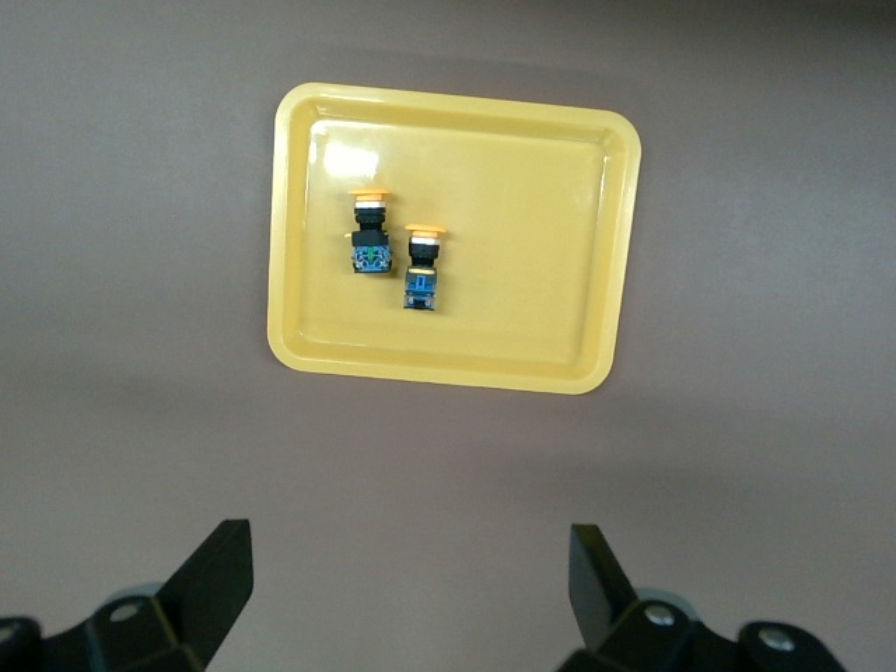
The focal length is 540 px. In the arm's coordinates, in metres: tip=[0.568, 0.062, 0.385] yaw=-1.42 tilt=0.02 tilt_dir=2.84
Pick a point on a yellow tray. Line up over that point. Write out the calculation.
Yellow tray: pixel (527, 182)
Going straight down, the gripper lands at: (439, 347)
Gap right in the image ~ 0.087 m
Gap up in the image ~ 0.161 m
Image right, in the arm's axes = (cos(yaw), sin(yaw)) = (cos(-1.42), sin(-1.42)) = (0.150, -0.989)
Image up, in the arm's axes = (-sin(yaw), cos(yaw)) = (0.989, 0.150)
Move = gap right * image right + gap up * image up = 0.087 * (0.150, -0.989) + 0.161 * (0.989, 0.150) = (0.172, -0.062) m
Target = tip + move = (0.568, 0.062) + (0.172, -0.062) = (0.740, 0.000) m
Distance to move = sqrt(0.172**2 + (-0.062)**2) = 0.183 m
Lined up before the move (within 0.02 m)? 0.183 >= 0.02, so no
